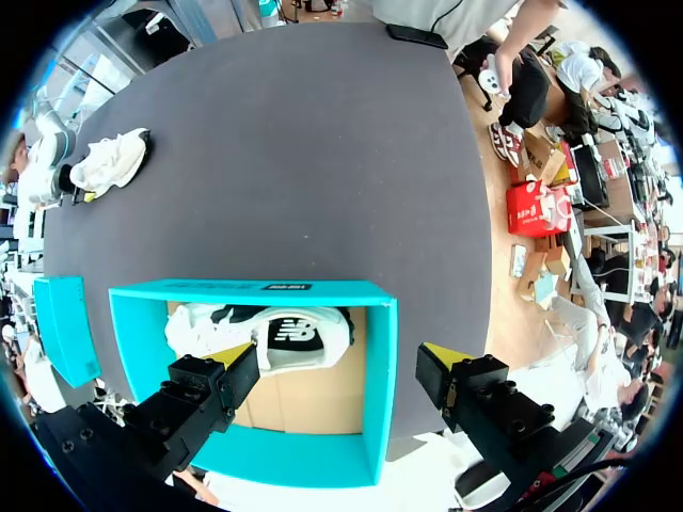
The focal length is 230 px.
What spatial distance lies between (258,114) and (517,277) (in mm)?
1567

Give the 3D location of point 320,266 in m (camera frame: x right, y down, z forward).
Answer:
(-0.028, 0.007, 0.334)

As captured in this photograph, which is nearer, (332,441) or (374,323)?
(374,323)

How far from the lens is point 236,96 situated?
0.32 meters

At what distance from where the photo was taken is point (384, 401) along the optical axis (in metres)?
0.20

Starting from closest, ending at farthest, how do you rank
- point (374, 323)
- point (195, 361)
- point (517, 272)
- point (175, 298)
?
1. point (195, 361)
2. point (175, 298)
3. point (374, 323)
4. point (517, 272)

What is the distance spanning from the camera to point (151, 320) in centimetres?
27.1

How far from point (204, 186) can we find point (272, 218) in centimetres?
14.7

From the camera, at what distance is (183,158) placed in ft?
1.06

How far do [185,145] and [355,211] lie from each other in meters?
0.36

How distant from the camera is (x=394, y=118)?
33.5 centimetres

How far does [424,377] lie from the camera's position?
0.10 metres

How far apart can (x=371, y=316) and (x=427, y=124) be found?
1.146 ft

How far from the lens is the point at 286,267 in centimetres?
33.2

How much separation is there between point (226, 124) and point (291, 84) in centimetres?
14.4

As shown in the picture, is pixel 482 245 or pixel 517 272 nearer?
pixel 482 245

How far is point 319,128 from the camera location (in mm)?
331

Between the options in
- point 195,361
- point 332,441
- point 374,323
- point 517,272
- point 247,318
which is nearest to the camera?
point 195,361

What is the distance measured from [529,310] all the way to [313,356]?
1647mm

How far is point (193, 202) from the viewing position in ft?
1.06

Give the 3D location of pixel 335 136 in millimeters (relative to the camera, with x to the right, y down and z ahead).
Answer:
(-6, -207, 332)

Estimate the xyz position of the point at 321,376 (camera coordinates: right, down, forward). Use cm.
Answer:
(-2.9, 18.6, 33.2)
